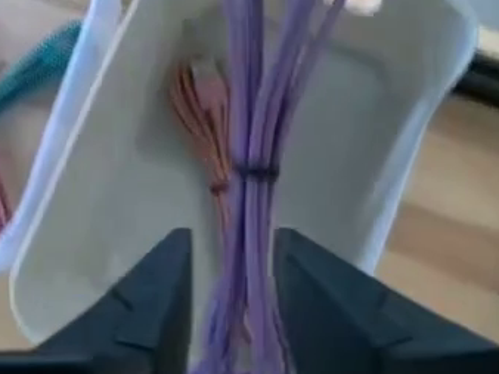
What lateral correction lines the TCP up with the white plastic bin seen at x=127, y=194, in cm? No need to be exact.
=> Left 5 centimeters.
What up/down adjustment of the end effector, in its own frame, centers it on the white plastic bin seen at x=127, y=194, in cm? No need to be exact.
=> Down 5 centimeters.
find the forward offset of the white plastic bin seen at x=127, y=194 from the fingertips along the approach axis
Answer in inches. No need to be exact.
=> Around 6 inches.
